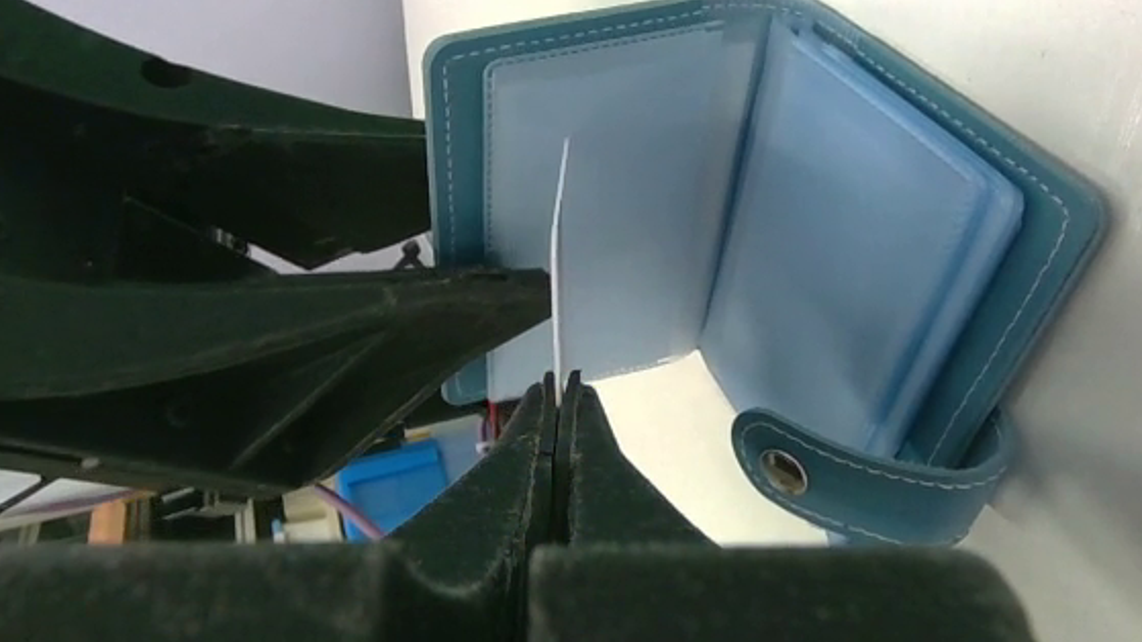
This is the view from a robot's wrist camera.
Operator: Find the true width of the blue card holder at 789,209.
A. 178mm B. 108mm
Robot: B
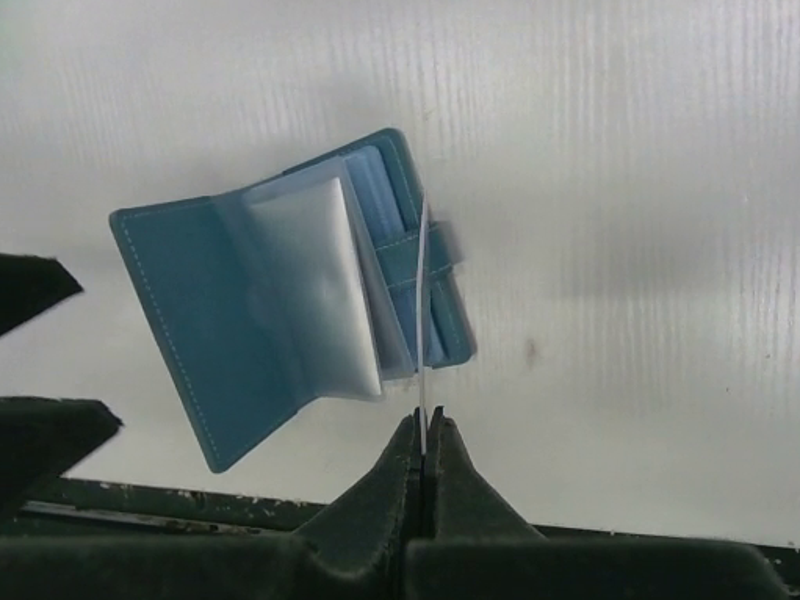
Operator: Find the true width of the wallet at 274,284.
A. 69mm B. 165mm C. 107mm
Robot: C
